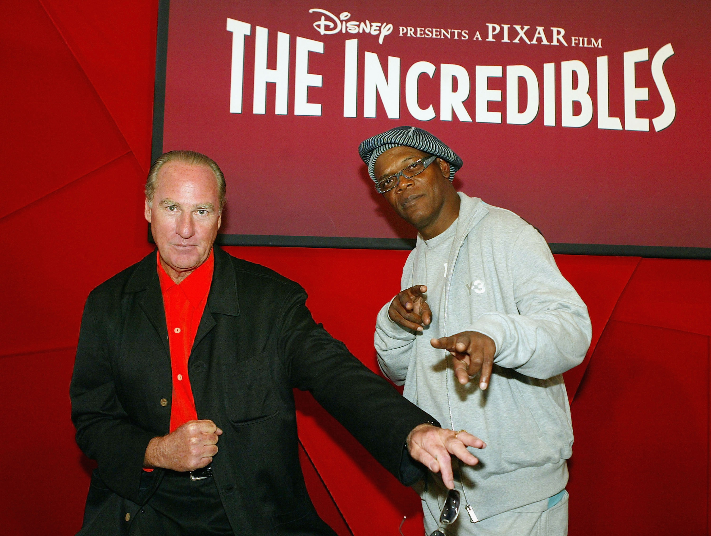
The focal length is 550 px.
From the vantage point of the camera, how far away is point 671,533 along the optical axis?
219 centimetres

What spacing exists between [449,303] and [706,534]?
159 cm

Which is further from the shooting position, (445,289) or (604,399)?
(604,399)

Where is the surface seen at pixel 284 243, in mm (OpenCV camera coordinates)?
(-291, -103, 2252)

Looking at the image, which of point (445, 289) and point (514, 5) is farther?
point (514, 5)

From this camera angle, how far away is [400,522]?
7.25 feet

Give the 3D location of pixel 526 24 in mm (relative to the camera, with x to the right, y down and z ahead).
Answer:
(749, -1067, 2402)

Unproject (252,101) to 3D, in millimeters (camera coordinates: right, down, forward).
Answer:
(-432, -701, 2311)

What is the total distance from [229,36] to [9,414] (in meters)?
1.77

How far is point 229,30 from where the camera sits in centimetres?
232

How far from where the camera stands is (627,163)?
236cm

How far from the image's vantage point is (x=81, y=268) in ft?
7.30

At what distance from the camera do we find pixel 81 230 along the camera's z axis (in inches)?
88.2

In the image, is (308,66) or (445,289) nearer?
(445,289)

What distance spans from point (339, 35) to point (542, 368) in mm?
1724

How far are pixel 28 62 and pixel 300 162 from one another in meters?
1.18

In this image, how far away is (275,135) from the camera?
7.58ft

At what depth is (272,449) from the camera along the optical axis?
1.47m

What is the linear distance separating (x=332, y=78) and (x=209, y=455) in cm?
164

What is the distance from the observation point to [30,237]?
2.21 meters

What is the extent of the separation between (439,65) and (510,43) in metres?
0.33
